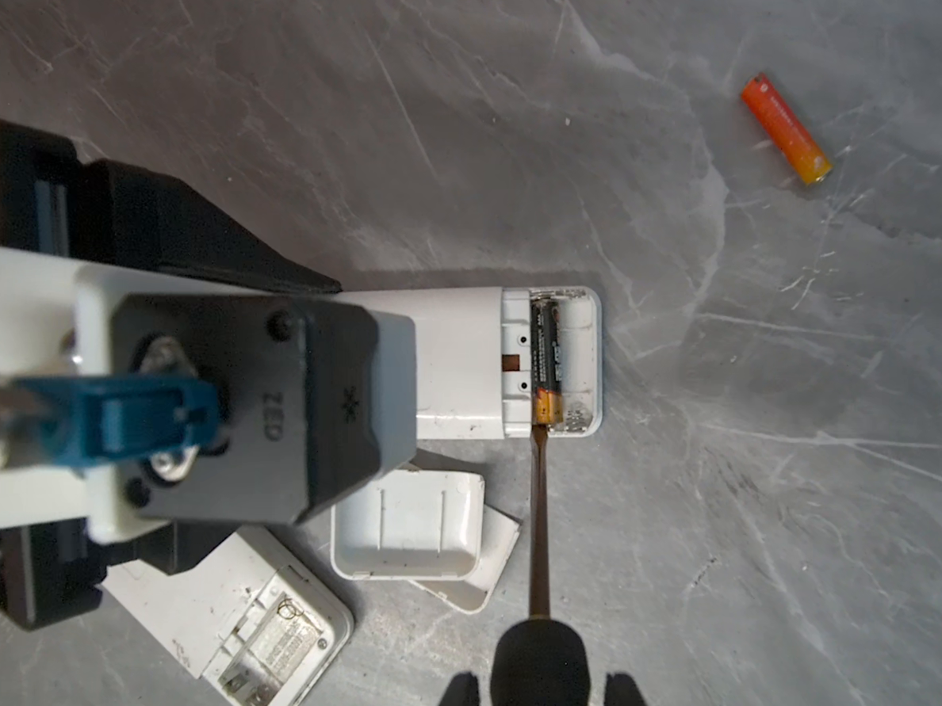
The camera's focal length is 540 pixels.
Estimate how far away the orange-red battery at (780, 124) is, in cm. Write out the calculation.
True size ≈ 4.2 cm
Opposite edges: (748, 81), (822, 178)
Apparent size = √((822 - 748)² + (178 - 81)²) = 122 px
Depth = focal length · true size / apparent size = 540 · 4.2 / 122 = 18.6 cm
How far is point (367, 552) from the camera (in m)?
0.21
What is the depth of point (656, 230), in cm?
20.6
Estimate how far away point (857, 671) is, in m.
0.20
